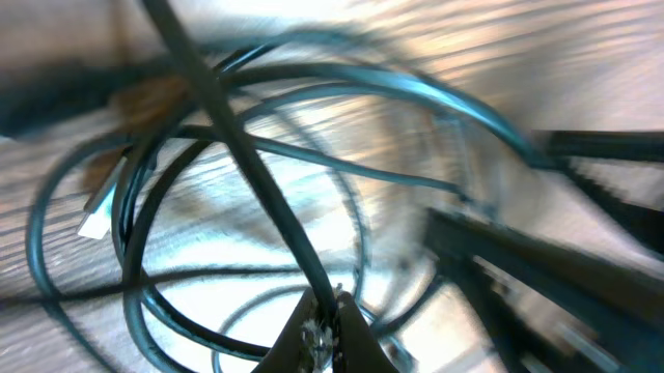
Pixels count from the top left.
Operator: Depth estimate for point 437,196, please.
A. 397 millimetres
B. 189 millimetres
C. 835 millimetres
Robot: B.
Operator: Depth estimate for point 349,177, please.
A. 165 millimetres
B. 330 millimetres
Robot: A.
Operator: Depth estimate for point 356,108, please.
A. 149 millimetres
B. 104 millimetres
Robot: A.
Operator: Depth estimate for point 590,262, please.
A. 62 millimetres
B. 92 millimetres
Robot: B.
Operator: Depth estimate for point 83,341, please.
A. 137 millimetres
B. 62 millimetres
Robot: A.
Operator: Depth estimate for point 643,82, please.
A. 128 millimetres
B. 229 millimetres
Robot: B.
